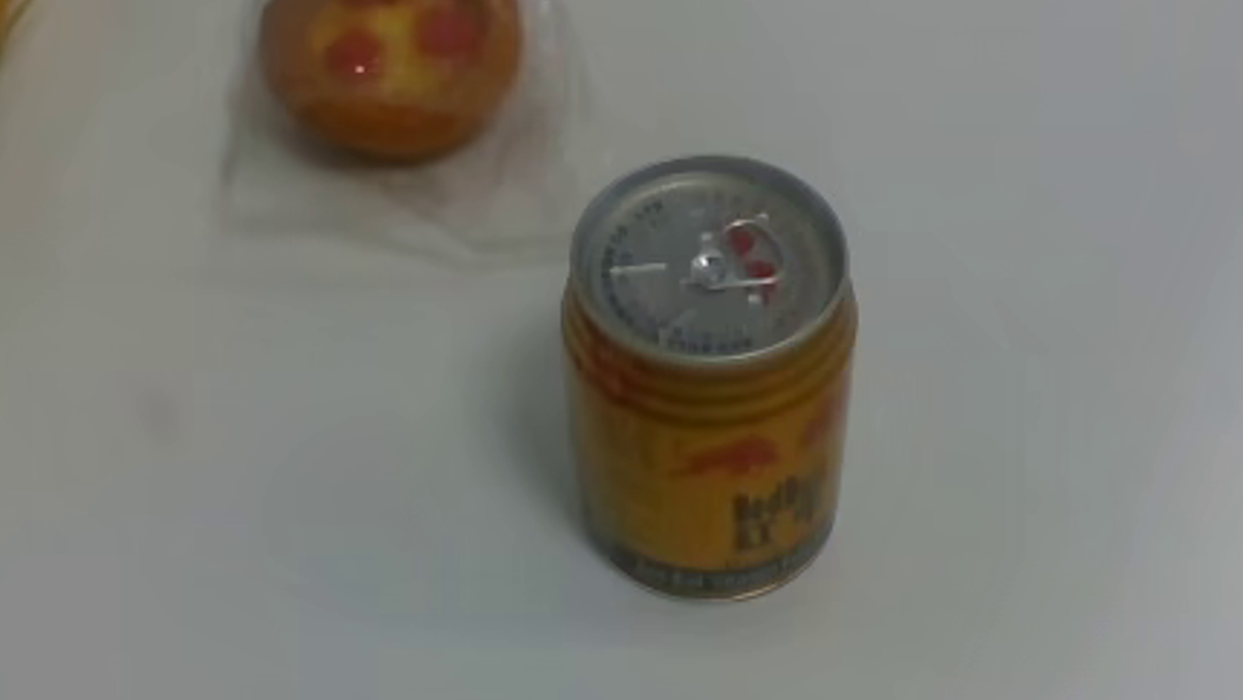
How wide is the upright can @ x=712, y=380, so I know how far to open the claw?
Maybe 0.062 m.
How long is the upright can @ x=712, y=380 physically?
Estimated 0.104 m.
